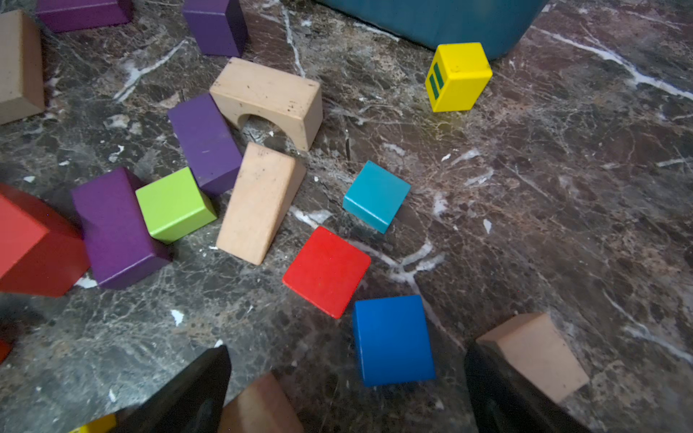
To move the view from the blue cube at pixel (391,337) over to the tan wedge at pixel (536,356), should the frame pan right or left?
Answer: right
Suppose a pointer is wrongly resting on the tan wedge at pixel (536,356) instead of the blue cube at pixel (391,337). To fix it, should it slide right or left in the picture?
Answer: left
